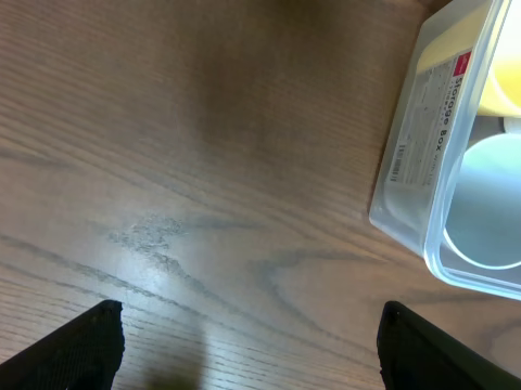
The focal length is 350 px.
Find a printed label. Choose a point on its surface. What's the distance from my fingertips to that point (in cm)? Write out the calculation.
Where the fingertips would meet: at (242, 320), depth: about 9.5 cm
Printed label: at (428, 125), depth: about 20.6 cm
Forward = object depth - fingertip depth = 20.6 - 9.5 = 11.1 cm
Right of the fingertips: about 10.8 cm
Down from the fingertips: about -7.6 cm
Straight-line distance = sqrt(forward^2 + right^2 + down^2) = sqrt(11.1^2 + 10.8^2 + (-7.6)^2) = 17.3 cm
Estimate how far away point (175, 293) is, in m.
0.27
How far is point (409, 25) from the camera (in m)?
0.26
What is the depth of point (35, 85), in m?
0.24
